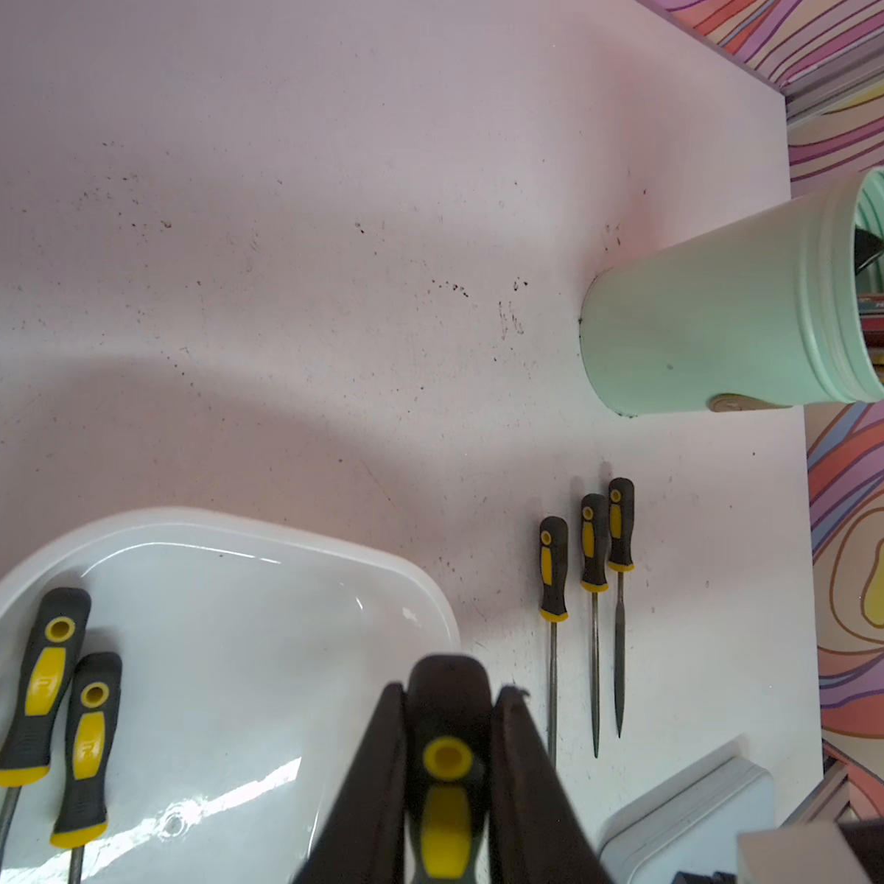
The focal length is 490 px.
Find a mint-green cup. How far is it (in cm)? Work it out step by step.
Pixel: (720, 323)
Edges: (726, 226), (784, 404)
Apparent size = √((784 - 726)² + (404 - 226)²) = 187 px
Real size ≈ 9.9 cm
Distance from the camera = focal length · real size / apparent size = 490 · 9.9 / 187 = 25.9 cm
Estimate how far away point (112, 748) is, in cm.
18.6
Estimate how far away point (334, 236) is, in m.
0.254
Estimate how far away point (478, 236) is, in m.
0.305
